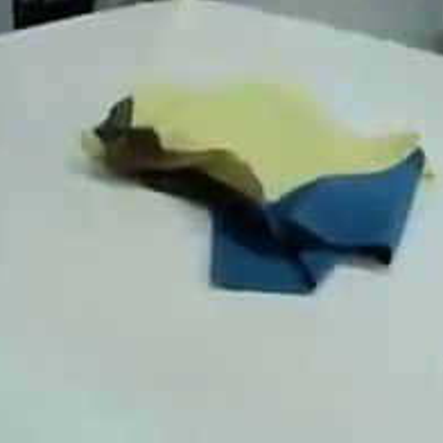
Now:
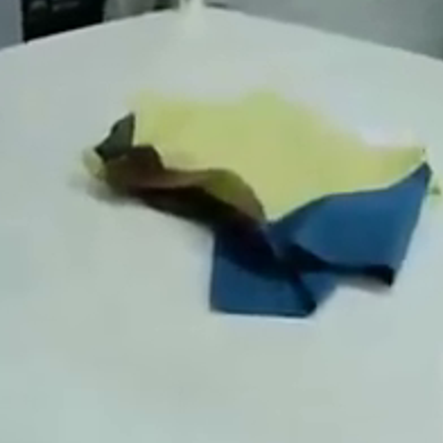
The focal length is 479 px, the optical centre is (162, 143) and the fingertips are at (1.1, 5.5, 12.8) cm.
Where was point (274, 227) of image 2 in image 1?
[273, 207]
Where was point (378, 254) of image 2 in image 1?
[375, 235]
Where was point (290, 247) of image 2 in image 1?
[289, 226]
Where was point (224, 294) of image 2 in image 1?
[224, 271]
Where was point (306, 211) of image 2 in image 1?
[304, 191]
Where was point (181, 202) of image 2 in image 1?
[180, 182]
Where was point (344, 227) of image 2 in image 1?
[341, 208]
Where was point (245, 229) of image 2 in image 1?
[244, 208]
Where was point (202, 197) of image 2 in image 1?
[200, 178]
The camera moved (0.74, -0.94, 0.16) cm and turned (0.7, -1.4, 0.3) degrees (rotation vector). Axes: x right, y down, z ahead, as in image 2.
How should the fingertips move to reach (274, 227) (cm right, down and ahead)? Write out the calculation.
Match in image 1: (273, 207)
Lens distortion: too large to triangulate
Estimated depth: about 31.8 cm
Right of the camera: about 7.7 cm
Down from the camera: about 5.8 cm
From the fingertips = (right, down, depth) - fingertips = (7.7, 5.8, 31.8) - (1.1, 5.5, 12.8) = (6.6, 0.3, 19.0) cm
Between the fingers? no
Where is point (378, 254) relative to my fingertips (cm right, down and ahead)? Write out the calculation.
Match in image 1: (375, 235)
Lens distortion: too large to triangulate
Estimated depth: about 30.6 cm
Right of the camera: about 15.2 cm
Down from the camera: about 7.8 cm
From the fingertips = (right, down, depth) - fingertips = (15.2, 7.8, 30.6) - (1.1, 5.5, 12.8) = (14.1, 2.3, 17.8) cm
Between the fingers? no
